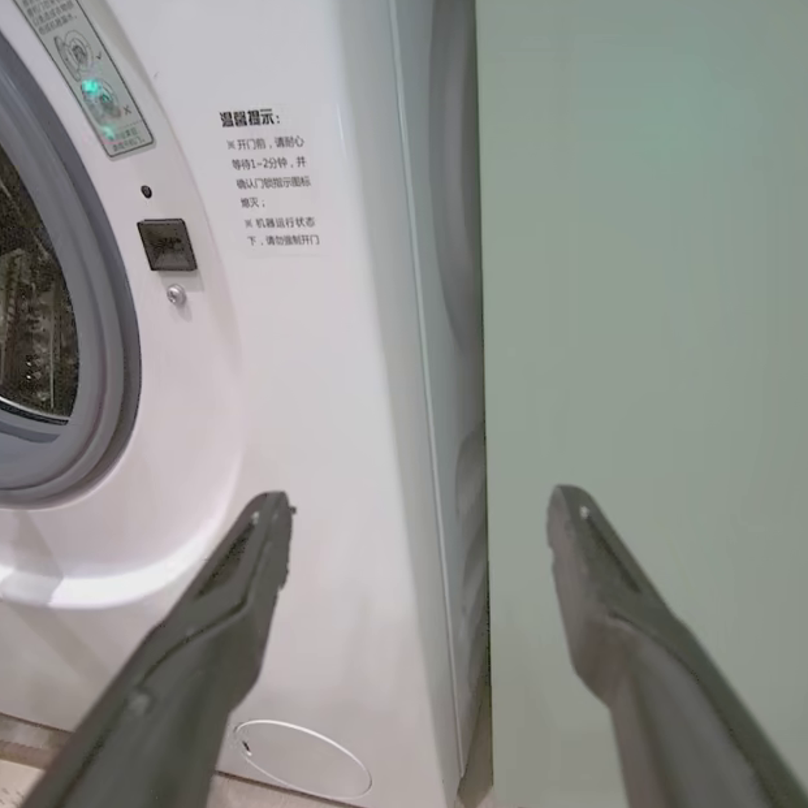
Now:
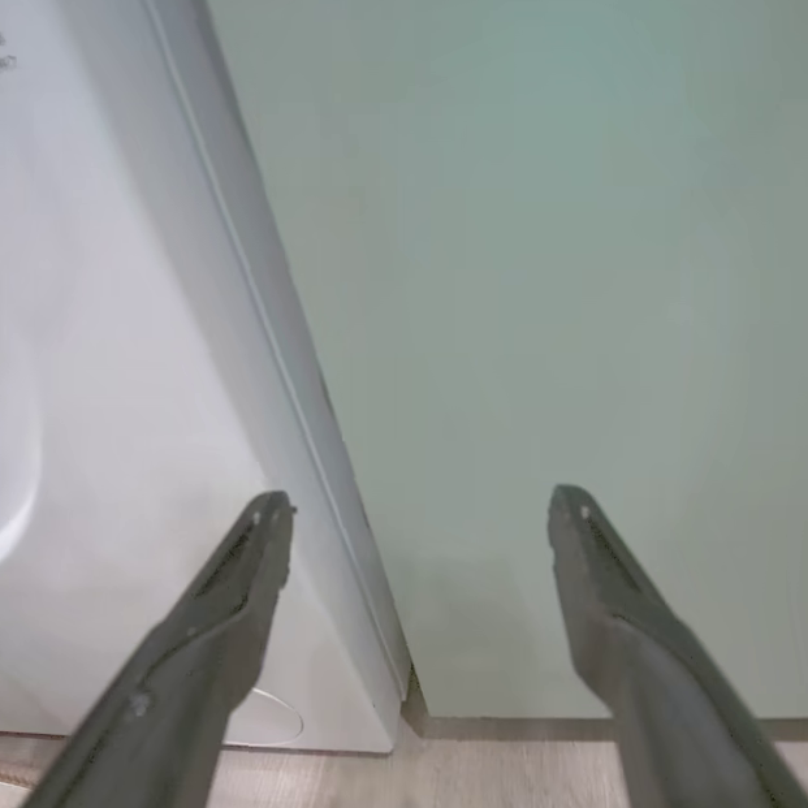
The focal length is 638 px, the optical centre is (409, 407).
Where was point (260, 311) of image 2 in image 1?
[442, 435]
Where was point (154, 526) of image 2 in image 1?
[298, 590]
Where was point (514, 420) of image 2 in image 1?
[646, 563]
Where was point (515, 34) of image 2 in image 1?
[723, 282]
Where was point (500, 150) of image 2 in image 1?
[688, 359]
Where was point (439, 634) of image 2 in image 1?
[525, 729]
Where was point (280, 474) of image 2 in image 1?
[423, 568]
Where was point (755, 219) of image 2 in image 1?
out of view
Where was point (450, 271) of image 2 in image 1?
[622, 439]
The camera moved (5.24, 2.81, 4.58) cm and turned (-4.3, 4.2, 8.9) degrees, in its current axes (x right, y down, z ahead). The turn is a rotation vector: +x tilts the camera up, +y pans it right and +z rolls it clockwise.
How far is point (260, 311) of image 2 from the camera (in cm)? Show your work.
In image 1: (442, 435)
Lens distortion: small
Corrected for the turn = (442, 435) rotated by (4.3, -4.2, -8.9) degrees = (396, 385)
Parallax in x = 396 − 260 = 136 px
Pixels from centre = 396 − 409 = -13 px
Depth = (focal length × move right − pixels from centre × move ahead) ÷ parallax = (638 × 5.24 − (-13) × 4.58) ÷ 136 = (3343.12 − (-59.54)) ÷ 136 = 3402.66 ÷ 136 = 25.0 cm
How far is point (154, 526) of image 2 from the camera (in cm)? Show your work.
In image 1: (298, 590)
Lens distortion: small
Corrected for the turn = (298, 590) rotated by (4.3, -4.2, -8.9) degrees = (278, 560)
Parallax in x = 278 − 154 = 124 px
Pixels from centre = 278 − 409 = -131 px
Depth = (focal length × move right − pixels from centre × move ahead) ÷ parallax = (638 × 5.24 − (-131) × 4.58) ÷ 124 = (3343.12 − (-599.98)) ÷ 124 = 3943.1 ÷ 124 = 31.8 cm
